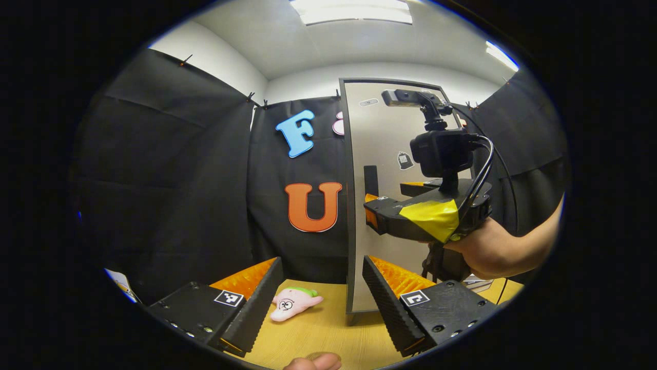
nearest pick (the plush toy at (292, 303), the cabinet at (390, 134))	The cabinet
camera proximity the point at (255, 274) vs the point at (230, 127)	The point at (255, 274)
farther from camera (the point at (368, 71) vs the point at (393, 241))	The point at (368, 71)
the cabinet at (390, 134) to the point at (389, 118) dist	2 inches
